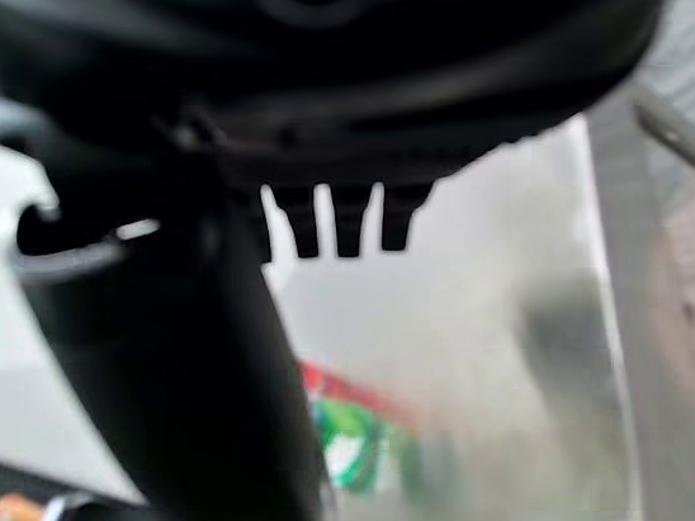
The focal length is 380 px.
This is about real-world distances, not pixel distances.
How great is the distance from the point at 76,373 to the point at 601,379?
0.136 meters

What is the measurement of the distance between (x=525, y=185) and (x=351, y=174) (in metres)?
0.159

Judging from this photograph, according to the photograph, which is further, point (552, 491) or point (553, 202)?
point (553, 202)

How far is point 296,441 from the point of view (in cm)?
8.7

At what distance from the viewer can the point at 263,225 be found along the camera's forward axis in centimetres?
13.3

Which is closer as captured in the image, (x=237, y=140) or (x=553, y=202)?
(x=237, y=140)

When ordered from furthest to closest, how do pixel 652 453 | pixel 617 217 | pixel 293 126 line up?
pixel 617 217 → pixel 652 453 → pixel 293 126

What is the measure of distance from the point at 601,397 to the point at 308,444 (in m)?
0.089

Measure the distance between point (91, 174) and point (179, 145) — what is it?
1.4 cm

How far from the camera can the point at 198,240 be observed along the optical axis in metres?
0.064

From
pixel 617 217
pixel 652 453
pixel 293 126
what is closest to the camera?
pixel 293 126

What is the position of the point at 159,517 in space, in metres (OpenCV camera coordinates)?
(-0.041, 0.057, 0.084)

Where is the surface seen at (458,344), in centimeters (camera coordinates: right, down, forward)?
(6.0, 4.6, 20.8)

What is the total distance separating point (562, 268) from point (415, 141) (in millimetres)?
117

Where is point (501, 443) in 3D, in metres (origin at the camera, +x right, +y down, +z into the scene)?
(0.059, 0.070, 0.147)

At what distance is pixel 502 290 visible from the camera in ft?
0.624

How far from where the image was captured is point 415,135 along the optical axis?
2.68 inches

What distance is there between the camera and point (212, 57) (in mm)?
51

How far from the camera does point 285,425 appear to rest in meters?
0.084

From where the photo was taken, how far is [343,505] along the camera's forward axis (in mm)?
257

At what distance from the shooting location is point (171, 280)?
0.202ft

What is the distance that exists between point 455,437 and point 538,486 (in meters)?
0.054

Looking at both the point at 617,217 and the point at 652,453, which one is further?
the point at 617,217
